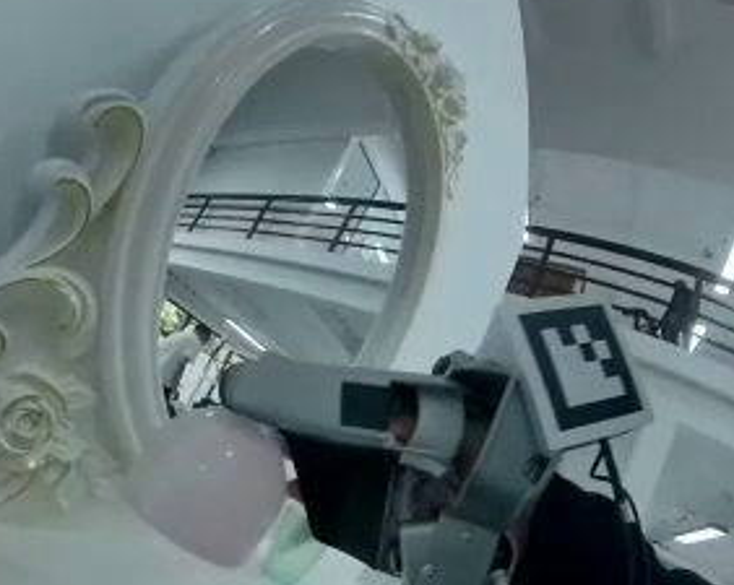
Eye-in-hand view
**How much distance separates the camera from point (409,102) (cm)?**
58.2 centimeters.

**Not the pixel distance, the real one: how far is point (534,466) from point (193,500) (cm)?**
14.1 centimeters.

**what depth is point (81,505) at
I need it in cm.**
22.8 centimeters.

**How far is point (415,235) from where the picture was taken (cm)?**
69.8 centimeters.

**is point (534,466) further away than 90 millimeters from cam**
Yes.

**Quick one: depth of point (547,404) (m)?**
0.157 meters.

